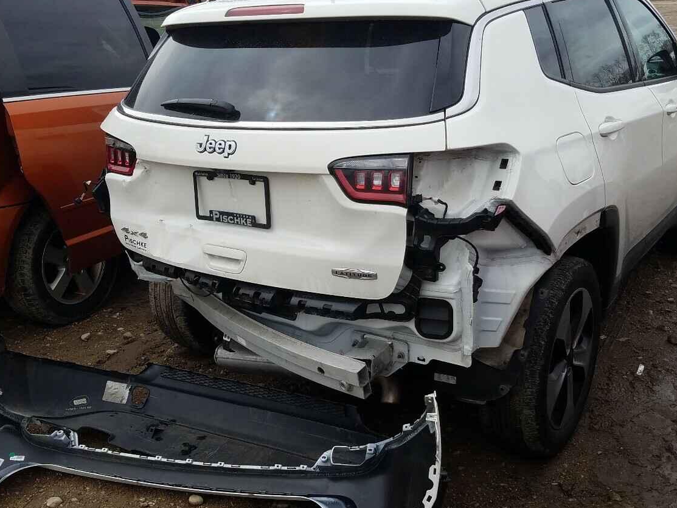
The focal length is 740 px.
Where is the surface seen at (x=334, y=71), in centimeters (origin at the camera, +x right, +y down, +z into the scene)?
(-1, -63, 257)

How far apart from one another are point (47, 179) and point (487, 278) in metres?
2.55

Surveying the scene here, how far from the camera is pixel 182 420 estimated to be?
3198 millimetres

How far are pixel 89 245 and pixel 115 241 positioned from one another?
215 mm

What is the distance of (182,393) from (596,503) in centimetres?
176

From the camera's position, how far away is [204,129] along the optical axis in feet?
8.74

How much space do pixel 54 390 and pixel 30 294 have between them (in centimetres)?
104

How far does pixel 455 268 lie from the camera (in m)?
2.40

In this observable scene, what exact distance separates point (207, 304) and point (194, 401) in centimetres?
50

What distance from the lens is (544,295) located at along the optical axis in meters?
2.77

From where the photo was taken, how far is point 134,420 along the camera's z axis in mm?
3225

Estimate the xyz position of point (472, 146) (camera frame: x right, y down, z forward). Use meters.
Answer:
(0.42, -0.33, 2.35)

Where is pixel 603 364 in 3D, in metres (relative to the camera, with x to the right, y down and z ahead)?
(1.39, 0.58, 3.96)

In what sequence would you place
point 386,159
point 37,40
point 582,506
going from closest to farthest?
point 386,159 < point 582,506 < point 37,40

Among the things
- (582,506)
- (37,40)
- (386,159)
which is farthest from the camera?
(37,40)

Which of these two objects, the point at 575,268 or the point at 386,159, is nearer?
the point at 386,159

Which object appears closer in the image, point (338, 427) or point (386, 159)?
point (386, 159)

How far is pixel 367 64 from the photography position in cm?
254

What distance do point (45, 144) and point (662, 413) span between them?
339 centimetres

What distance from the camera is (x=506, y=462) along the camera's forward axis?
316 cm

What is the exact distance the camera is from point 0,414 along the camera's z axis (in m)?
3.11

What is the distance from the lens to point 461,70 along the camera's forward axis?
2.46 meters

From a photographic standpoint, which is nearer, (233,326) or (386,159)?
(386,159)
